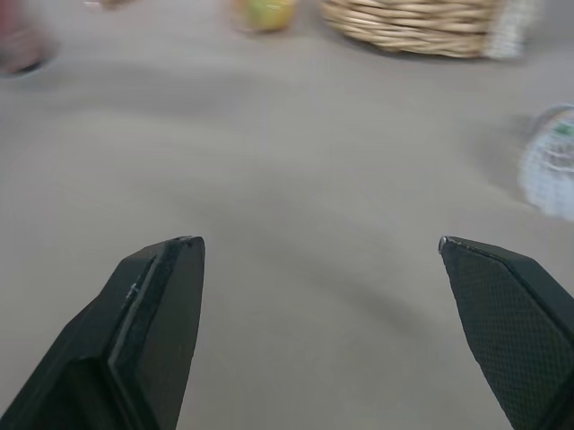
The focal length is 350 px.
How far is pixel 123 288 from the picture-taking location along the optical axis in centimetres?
6.5

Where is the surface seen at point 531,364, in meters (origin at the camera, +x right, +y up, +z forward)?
(0.045, -0.028, 0.064)

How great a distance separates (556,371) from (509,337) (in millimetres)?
11

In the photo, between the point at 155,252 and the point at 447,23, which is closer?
the point at 155,252

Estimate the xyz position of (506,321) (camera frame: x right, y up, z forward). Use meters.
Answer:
(0.045, -0.022, 0.071)

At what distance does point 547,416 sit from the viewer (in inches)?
2.38

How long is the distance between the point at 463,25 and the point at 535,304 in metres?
0.323

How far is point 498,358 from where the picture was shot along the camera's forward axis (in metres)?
0.074

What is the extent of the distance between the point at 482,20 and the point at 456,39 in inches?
0.93

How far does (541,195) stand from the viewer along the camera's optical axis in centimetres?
20.0

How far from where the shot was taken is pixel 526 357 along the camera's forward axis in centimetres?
6.5

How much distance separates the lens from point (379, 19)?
328mm

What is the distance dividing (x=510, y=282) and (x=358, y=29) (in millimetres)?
334

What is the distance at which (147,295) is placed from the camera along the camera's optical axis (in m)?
0.064

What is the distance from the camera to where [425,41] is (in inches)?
12.62

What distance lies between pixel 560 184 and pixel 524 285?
181mm

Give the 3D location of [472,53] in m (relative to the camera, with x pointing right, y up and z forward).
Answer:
(0.168, 0.148, 0.315)

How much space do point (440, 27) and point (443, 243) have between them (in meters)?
0.290

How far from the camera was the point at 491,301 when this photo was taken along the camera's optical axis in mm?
77
